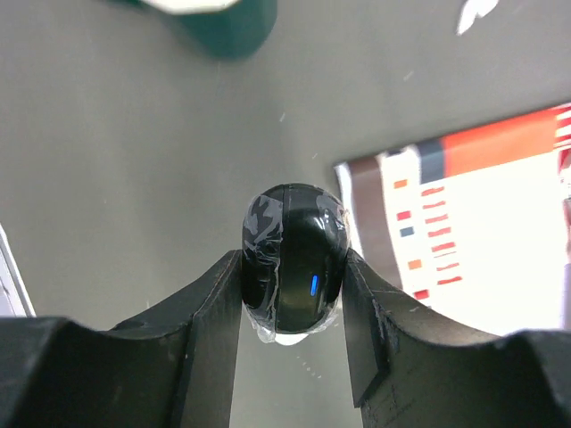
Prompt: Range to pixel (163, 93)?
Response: About 273 millimeters.

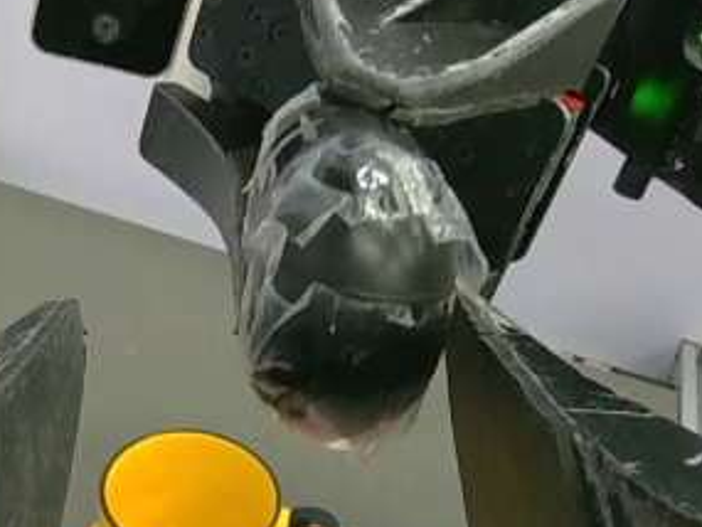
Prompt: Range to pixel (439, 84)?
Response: About 147 millimeters.

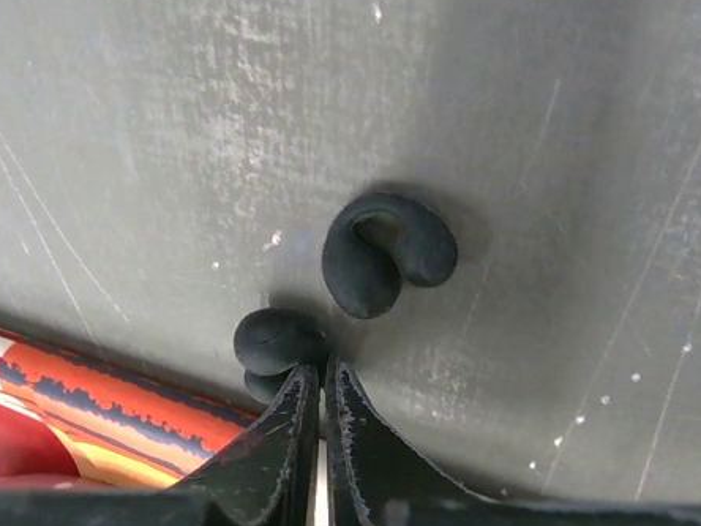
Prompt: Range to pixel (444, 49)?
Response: About 104 millimeters.

